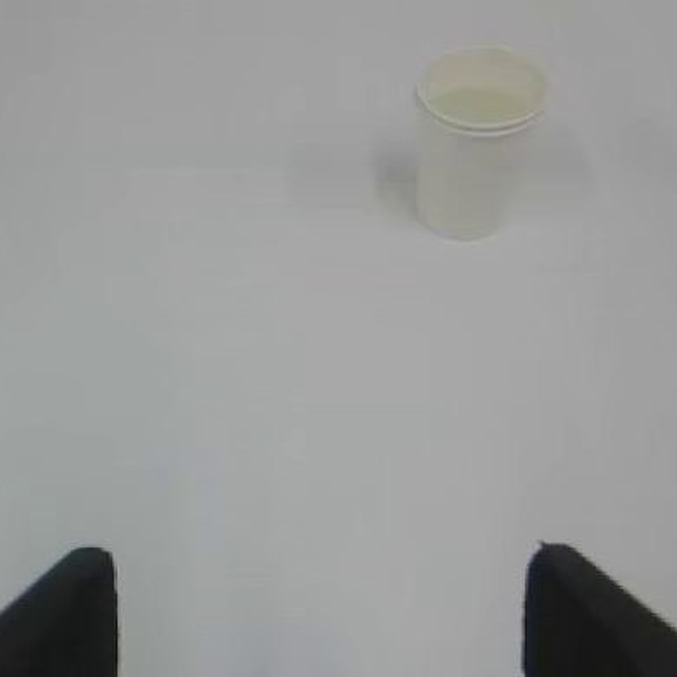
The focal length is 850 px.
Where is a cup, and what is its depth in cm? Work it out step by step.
Position in the image: (480, 95)
Opposite edges: (421, 126), (523, 157)
Size in the image = √((523 - 421)² + (157 - 126)²) = 107 px
True size ≈ 5.5 cm
Distance from the camera = focal length · true size / size in the image = 850 · 5.5 / 107 = 43.7 cm
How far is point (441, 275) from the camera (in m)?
0.465
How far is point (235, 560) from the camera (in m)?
0.361
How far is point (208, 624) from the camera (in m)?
0.345
